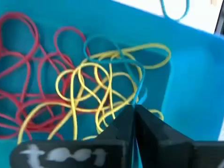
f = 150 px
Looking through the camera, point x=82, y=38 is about 13.9 cm away.
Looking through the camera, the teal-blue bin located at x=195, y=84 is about 13.3 cm away.
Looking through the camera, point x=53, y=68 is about 13.7 cm away.
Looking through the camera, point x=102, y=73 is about 14.6 cm away.
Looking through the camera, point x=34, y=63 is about 13.4 cm away.
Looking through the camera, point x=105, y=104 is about 14.9 cm away.
